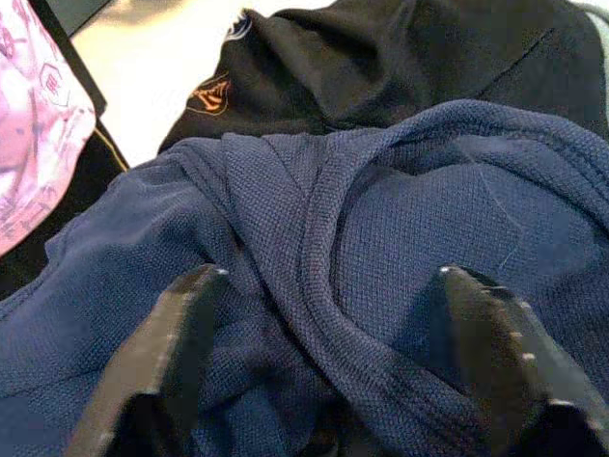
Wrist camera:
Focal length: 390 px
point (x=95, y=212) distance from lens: 5.9 inches
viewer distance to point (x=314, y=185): 4.9 inches
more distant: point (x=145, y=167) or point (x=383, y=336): point (x=145, y=167)
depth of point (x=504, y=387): 2.9 inches
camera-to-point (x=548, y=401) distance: 2.5 inches
